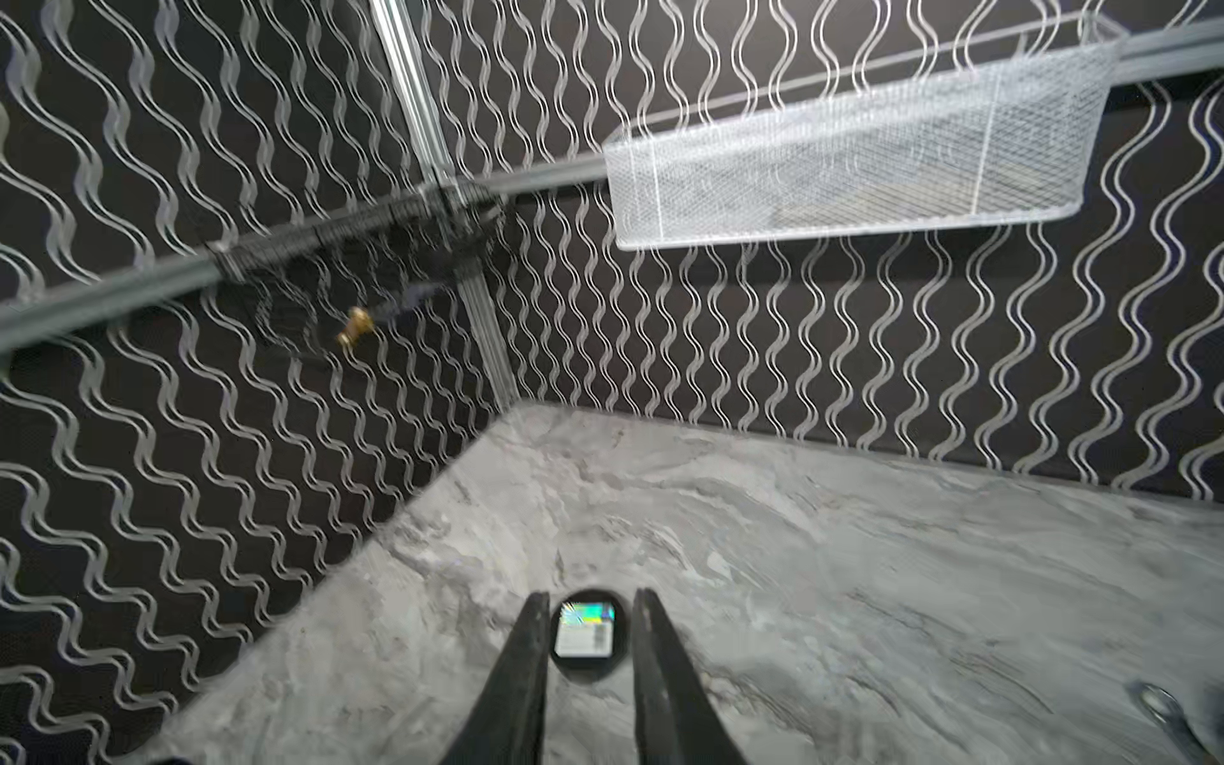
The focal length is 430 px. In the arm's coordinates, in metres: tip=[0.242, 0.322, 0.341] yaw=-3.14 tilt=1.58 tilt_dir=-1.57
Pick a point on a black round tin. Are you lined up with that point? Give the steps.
Black round tin: pixel (587, 630)
Where the gripper would land if lowered straight down: below the picture
Error right in the picture ≈ -0.071 m
Error up in the picture ≈ 0.214 m
Picture right, in the arm's axes = (cos(yaw), sin(yaw)) = (cos(-3.14), sin(-3.14)) = (-1.000, -0.002)
Picture up, in the arm's axes = (-sin(yaw), cos(yaw)) = (0.002, -1.000)
Move = error right × picture right + error up × picture up = -0.071 × (-1.000, -0.002) + 0.214 × (0.002, -1.000) = (0.071, -0.214) m
New position = tip + move = (0.242, 0.322) + (0.071, -0.214) = (0.313, 0.108) m
Length of the move = √(0.071² + (-0.214)²) = 0.225 m
Lined up (within 0.02 m)? 0.225 ≥ 0.02, so no
